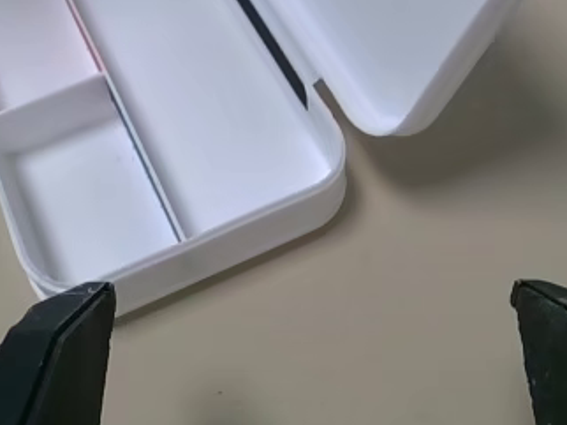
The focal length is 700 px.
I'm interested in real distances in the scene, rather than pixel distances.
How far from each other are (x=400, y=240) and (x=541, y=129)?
55 millimetres

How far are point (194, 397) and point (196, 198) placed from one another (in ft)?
0.170

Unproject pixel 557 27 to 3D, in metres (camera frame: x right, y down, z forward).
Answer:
(0.083, -0.056, 0.218)

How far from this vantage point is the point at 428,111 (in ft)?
0.549

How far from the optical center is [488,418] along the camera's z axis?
15.6 cm

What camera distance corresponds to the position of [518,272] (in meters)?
0.175

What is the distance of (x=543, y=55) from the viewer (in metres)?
0.213

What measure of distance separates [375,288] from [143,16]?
4.43 inches

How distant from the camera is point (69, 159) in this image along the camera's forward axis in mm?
192

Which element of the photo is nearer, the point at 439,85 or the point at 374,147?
the point at 439,85

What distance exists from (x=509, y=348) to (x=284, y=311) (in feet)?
0.178

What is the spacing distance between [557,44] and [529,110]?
0.027m

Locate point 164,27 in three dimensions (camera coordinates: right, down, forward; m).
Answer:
(-0.036, -0.056, 0.216)

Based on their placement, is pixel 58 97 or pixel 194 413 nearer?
pixel 194 413

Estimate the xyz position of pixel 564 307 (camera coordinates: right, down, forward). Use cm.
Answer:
(4.3, 1.5, 10.7)

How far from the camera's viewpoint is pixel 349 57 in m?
0.187

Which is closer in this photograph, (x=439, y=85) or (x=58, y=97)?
(x=439, y=85)

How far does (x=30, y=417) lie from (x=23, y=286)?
10.2 centimetres

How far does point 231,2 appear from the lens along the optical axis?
220 millimetres

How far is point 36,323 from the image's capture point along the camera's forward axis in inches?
3.84

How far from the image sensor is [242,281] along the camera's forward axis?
0.577 feet
